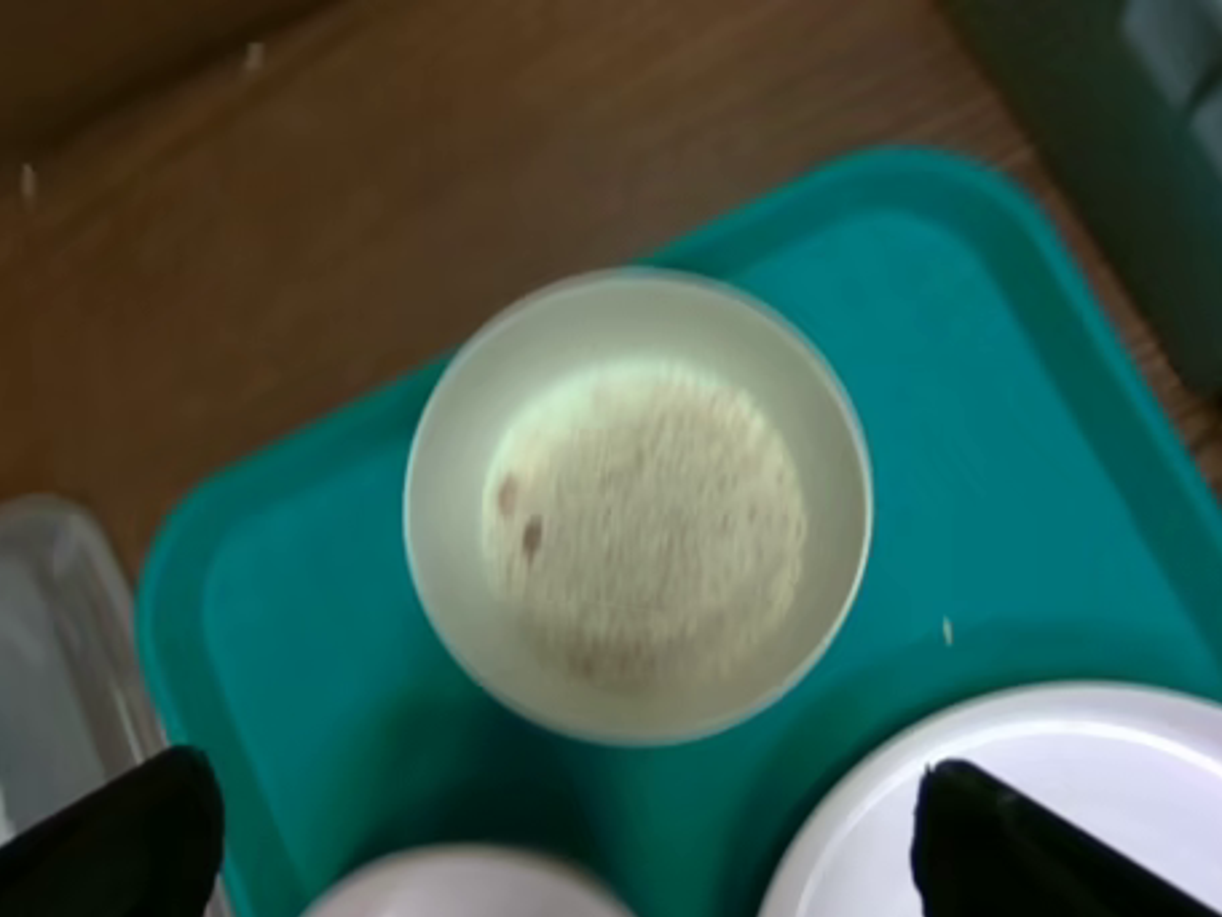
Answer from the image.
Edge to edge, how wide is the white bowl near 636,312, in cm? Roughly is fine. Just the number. 12
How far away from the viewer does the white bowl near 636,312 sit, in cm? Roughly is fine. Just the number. 23
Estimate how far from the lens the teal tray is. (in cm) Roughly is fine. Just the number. 25
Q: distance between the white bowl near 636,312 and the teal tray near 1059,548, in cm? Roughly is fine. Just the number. 14
